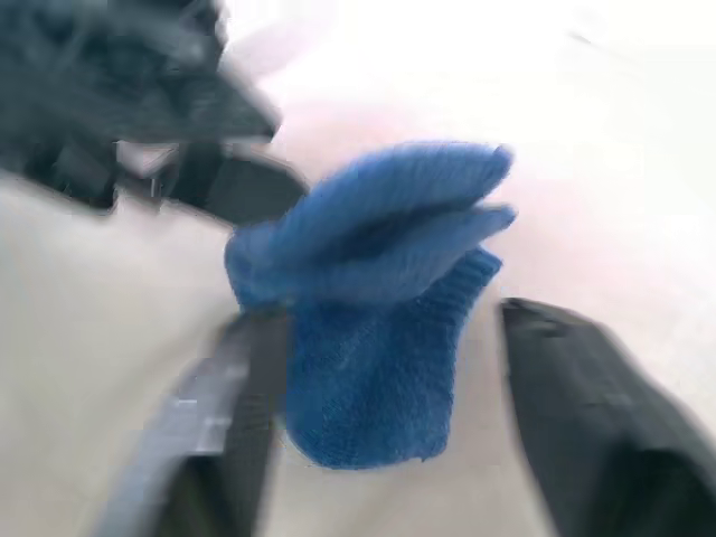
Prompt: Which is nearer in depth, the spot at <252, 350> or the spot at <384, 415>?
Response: spot at <252, 350>

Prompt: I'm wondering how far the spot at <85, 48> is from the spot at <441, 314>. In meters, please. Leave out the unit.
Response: 0.111

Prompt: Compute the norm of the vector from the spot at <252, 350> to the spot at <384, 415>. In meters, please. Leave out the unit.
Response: 0.065

